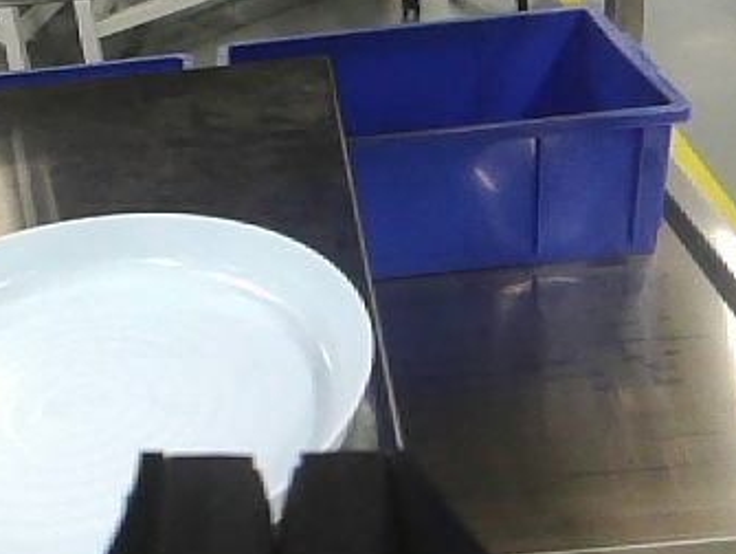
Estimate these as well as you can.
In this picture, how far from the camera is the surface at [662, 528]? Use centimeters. 83.6 cm or so.
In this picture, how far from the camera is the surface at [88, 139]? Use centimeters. 52.1 cm or so.
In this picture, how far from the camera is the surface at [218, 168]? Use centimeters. 48.7 cm or so.
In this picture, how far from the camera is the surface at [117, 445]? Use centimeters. 31.6 cm or so.
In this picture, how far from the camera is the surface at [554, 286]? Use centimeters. 118.4 cm or so.
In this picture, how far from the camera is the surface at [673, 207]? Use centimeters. 130.7 cm or so.
